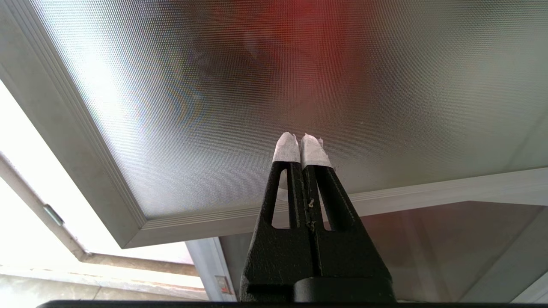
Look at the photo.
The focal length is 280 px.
Depth of the spot at pixel x=20, y=270 from the viewer? Reply in plain English.
Roughly 1.23 m.
the depth at the spot at pixel x=47, y=226? Reply in plain English.
That's 0.97 m.
So how far away from us is the spot at pixel x=74, y=273 in this picture? Reply in plain English.
Around 1.17 m.
